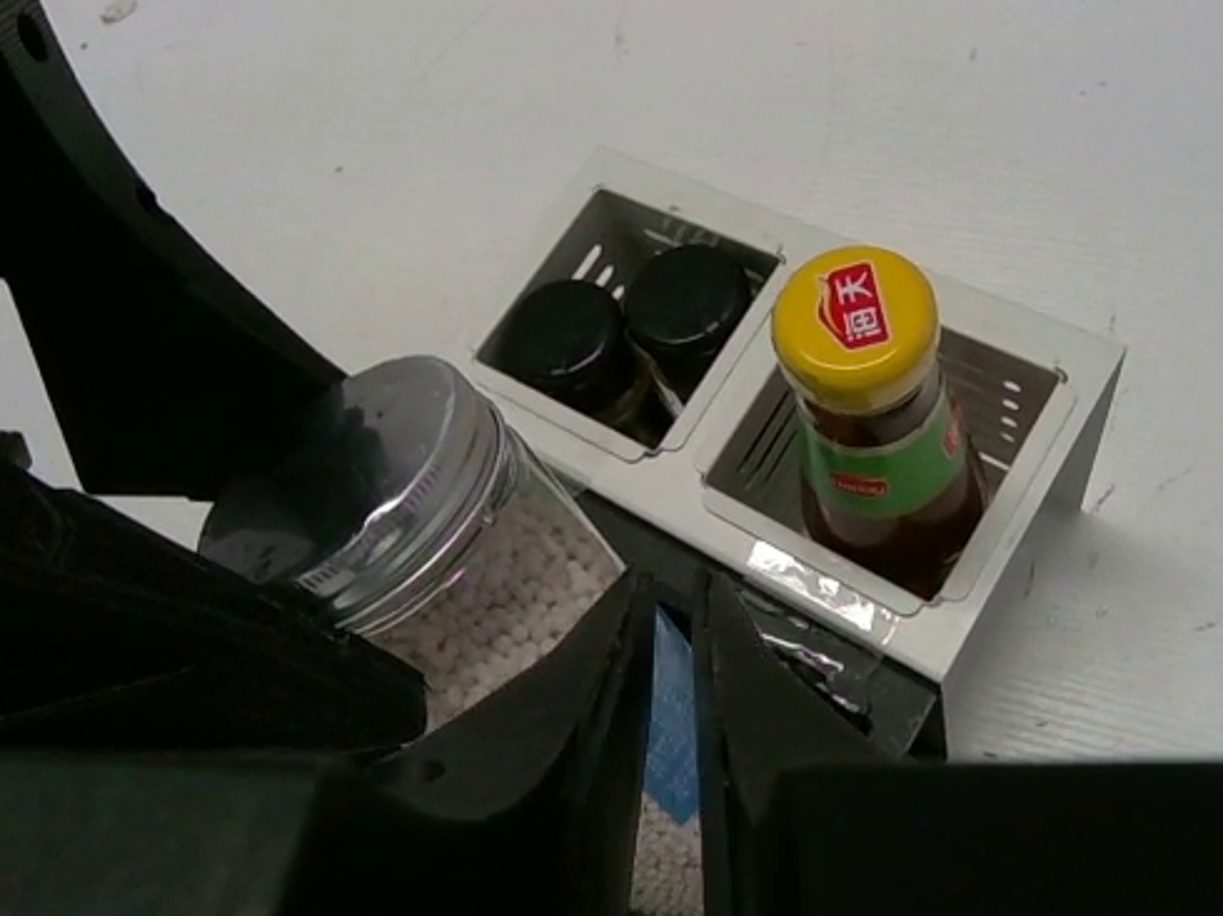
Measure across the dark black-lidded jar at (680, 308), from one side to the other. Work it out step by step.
Physical size ≈ 4.0 cm
Edges: (649, 355), (719, 252)
Apparent size = sqrt((719 - 649)^2 + (355 - 252)^2) = 125 px
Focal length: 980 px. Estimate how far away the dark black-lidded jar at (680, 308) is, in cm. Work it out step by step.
Distance = focal length * physical size / apparent size = 980 * 4.0 / 125 = 31.4 cm
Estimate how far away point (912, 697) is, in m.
0.229
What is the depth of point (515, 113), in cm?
53.8
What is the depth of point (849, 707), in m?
0.092
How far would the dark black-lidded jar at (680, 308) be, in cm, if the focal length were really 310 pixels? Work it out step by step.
Distance = focal length * physical size / apparent size = 310 * 4.0 / 125 = 9.9 cm
